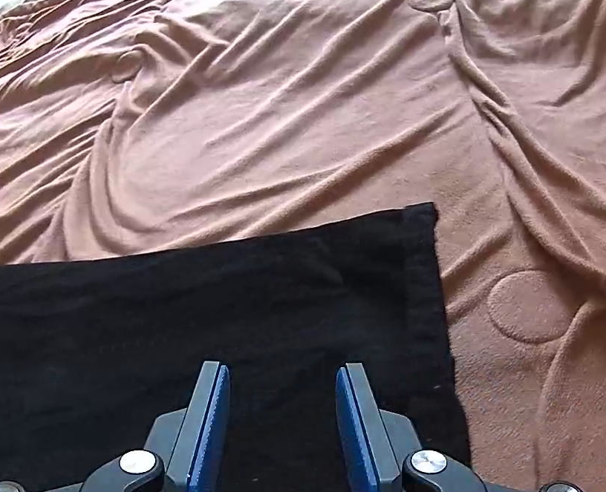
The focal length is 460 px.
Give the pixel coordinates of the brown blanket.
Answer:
[437, 116]

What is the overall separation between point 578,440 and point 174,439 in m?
0.229

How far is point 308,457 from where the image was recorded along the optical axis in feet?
0.752

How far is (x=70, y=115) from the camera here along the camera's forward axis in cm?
50.9

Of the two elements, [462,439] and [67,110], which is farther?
[67,110]

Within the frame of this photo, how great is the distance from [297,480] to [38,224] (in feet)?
1.140

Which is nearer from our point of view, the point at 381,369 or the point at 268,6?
the point at 381,369

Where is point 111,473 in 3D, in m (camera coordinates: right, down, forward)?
(-0.034, 0.041, 0.072)

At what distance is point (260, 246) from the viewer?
31.7 cm

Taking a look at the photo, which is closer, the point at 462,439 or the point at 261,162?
the point at 462,439

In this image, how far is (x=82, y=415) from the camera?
0.270 meters

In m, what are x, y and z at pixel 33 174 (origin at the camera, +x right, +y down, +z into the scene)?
(-0.292, -0.080, 0.449)

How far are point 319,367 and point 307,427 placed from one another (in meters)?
0.036

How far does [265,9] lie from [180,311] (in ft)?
1.236

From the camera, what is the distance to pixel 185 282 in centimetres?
31.4

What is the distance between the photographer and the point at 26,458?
0.252 metres

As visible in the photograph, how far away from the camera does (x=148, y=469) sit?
0.245 feet

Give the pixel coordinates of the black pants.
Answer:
[154, 339]

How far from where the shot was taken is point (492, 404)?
242 millimetres
